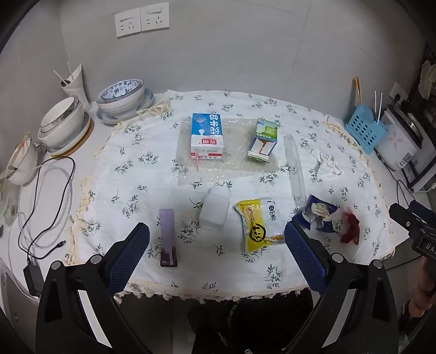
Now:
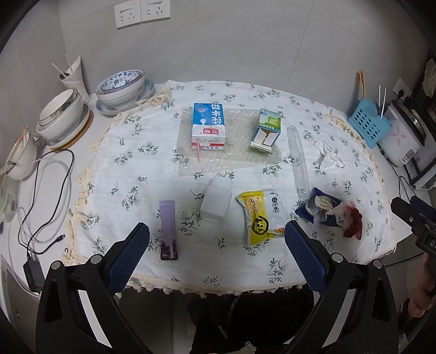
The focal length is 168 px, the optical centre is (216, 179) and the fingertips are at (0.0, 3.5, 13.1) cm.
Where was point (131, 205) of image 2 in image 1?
[132, 213]
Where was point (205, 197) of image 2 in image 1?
[204, 206]
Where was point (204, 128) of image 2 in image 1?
[202, 139]
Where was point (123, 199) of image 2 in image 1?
[124, 207]
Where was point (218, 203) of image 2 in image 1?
[216, 211]
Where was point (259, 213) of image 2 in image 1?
[256, 220]
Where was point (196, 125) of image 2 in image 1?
[194, 135]
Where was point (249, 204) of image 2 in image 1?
[246, 212]
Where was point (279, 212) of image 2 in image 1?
[276, 220]
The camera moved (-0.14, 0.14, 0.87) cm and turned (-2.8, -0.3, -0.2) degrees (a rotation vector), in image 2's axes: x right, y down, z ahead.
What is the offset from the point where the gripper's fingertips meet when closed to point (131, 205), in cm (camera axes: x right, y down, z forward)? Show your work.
Match in image 1: (132, 213)
Lens distortion: too large to triangulate
Estimated depth ≈ 27.5 cm
Right of the camera ≈ -15.3 cm
Down from the camera ≈ 4.7 cm
Offset = (right, down, depth) − fingertips = (-15.3, 4.7, 27.5) − (0.0, 3.5, 13.1) = (-15.3, 1.2, 14.4) cm
Between the fingers? no
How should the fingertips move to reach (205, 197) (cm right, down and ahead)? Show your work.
Match in image 1: (204, 206)
Lens distortion: small
Corrected for the turn = (204, 206) rotated by (2.8, 0.3, 0.2) degrees = (205, 198)
Disparity in y = 198 − 197 = 1 px, too small to triangulate
Estimated depth ≈ 25.8 cm
Right of the camera = (x − centre x) × depth / focal length = (205 − 216) × 25.8 / 168 = -1.7 cm
Down from the camera = (y − centre y) × depth / focal length = (197 − 179) × 25.8 / 168 = 2.8 cm
Offset = (right, down, depth) − fingertips = (-1.7, 2.8, 25.8) − (0.0, 3.5, 13.1) = (-1.7, -0.7, 12.7) cm
Between the fingers? no
